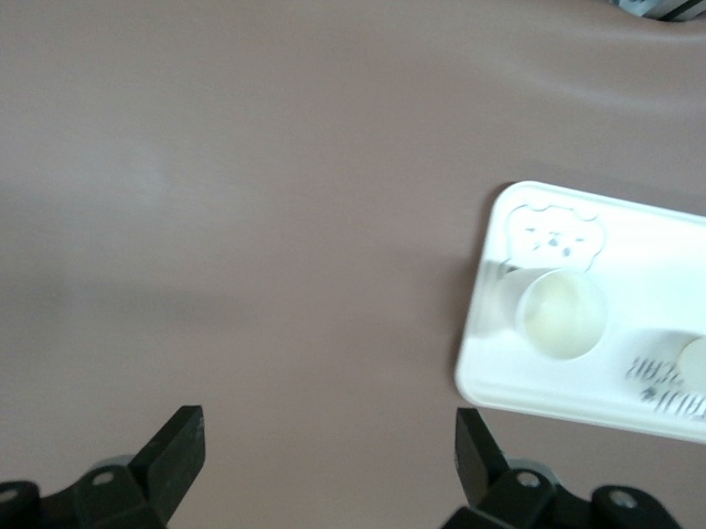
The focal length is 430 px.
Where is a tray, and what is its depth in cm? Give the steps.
Position in the image: (651, 236)
Edges: (577, 421), (615, 198)
Apparent span = sqrt((615 - 577)**2 + (421 - 198)**2) = 226 px
True span ~ 22.5 cm
Depth = focal length * true span / apparent span = 430 * 22.5 / 226 = 42.8 cm
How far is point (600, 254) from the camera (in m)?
0.415
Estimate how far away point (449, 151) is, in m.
0.399
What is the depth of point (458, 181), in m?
0.403
